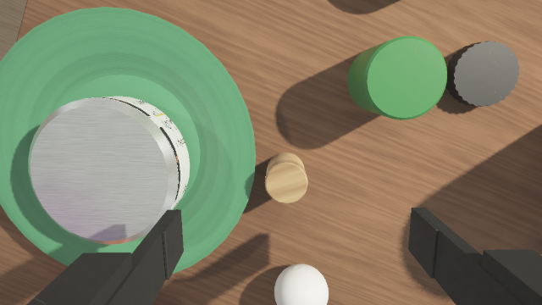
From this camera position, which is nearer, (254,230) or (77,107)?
(77,107)

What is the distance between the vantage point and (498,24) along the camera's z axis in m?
0.21

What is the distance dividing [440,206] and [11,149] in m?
0.28

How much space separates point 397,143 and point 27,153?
0.24m

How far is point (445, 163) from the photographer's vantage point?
226 mm

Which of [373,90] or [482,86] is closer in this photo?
[373,90]

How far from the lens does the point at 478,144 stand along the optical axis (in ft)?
0.73

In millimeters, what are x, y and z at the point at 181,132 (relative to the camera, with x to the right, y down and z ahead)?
(-57, -13, 223)

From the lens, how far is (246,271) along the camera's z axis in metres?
0.24

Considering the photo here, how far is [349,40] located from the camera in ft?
0.70

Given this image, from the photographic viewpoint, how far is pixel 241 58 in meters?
0.22

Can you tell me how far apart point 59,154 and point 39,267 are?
4.39 inches

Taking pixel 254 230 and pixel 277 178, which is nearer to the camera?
pixel 277 178

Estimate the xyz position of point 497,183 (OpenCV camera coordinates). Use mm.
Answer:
(148, 20, 228)

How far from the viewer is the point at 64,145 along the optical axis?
0.19 metres

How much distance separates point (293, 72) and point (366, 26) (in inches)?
2.02

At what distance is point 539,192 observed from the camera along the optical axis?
0.749 ft
